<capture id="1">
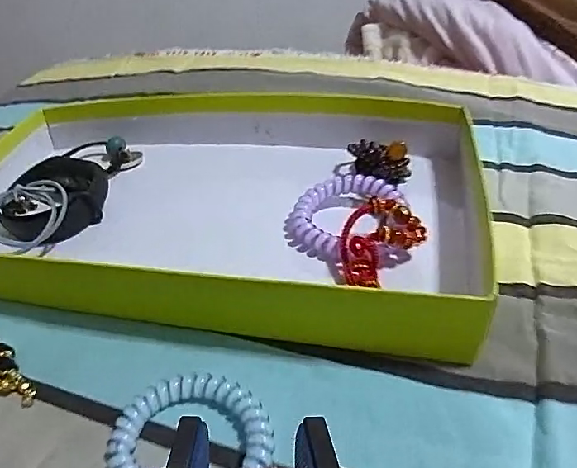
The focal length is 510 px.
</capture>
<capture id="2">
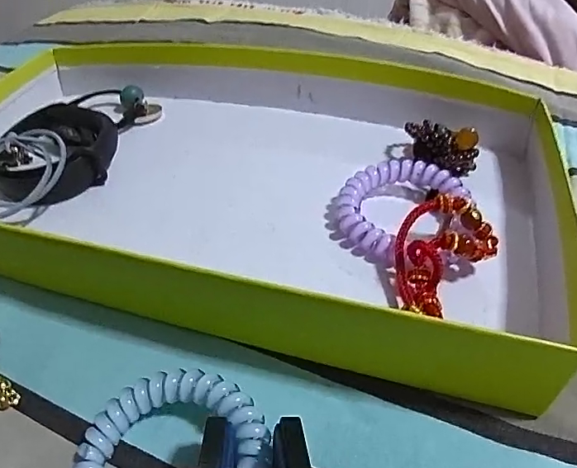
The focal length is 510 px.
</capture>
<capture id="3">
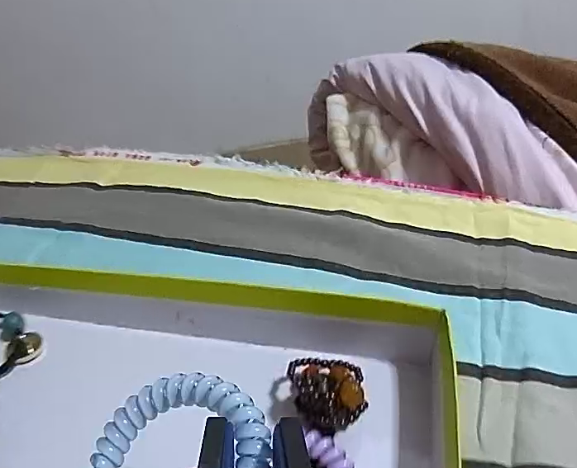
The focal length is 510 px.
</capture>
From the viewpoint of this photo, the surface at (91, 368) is 22 cm away.
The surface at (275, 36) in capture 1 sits 129 cm from the camera.
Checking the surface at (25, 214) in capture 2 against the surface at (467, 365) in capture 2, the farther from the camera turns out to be the surface at (25, 214) in capture 2.
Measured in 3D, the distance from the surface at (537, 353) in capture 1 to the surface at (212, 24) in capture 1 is 126 cm.
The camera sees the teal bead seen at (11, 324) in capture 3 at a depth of 23 cm.
